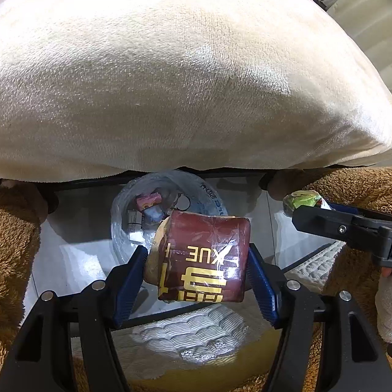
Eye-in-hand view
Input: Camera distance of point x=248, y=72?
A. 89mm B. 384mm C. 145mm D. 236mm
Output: A
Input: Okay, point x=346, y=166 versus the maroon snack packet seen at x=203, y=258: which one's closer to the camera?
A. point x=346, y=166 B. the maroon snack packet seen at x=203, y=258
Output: B
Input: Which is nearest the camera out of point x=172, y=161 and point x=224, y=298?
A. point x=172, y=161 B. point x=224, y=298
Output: B
